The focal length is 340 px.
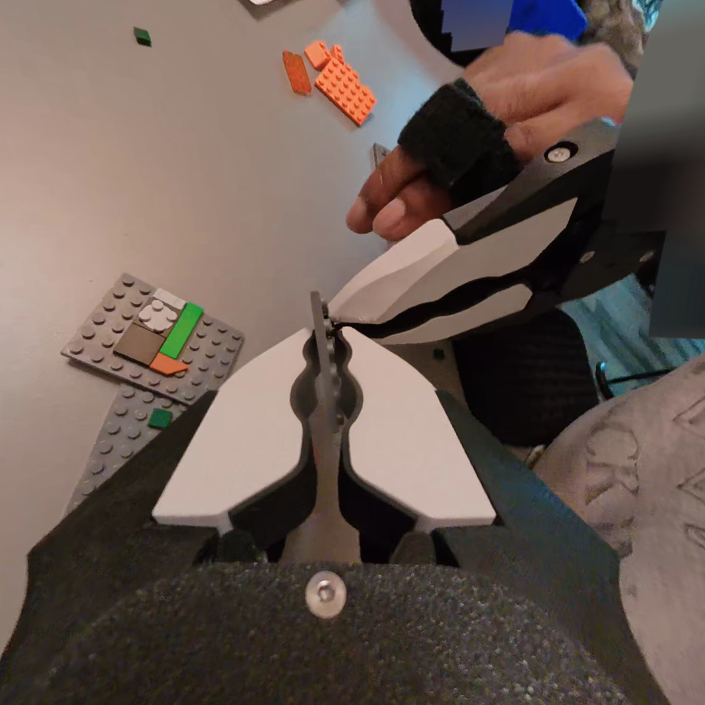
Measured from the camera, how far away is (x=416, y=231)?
0.123 meters

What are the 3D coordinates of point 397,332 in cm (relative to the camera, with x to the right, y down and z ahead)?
(1.8, -0.8, 14.7)

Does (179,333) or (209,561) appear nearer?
(209,561)

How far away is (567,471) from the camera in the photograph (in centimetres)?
24.7

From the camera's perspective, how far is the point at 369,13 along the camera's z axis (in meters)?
0.366

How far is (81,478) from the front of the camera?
0.130 metres

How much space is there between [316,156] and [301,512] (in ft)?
0.854

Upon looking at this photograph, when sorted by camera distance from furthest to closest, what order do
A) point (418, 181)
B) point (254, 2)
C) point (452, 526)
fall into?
point (254, 2) → point (418, 181) → point (452, 526)

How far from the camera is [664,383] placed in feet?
0.797

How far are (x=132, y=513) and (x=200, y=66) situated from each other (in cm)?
28.1

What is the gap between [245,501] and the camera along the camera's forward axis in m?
0.064

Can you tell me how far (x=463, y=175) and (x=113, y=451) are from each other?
17.1 centimetres

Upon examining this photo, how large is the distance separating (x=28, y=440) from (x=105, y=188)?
0.126 metres

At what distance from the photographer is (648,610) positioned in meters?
0.170

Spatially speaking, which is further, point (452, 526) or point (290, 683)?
point (452, 526)

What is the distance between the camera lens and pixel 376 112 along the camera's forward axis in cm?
32.1

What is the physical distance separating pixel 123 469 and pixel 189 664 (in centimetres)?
4.1

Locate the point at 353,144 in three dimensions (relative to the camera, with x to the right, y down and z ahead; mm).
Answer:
(-1, -173, 289)

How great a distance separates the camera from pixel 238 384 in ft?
0.307

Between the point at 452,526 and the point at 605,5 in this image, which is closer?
the point at 452,526

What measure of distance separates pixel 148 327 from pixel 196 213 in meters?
0.079

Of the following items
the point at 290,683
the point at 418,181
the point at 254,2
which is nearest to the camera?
the point at 290,683

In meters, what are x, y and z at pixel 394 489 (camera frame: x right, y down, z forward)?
(0.008, 0.027, 0.068)
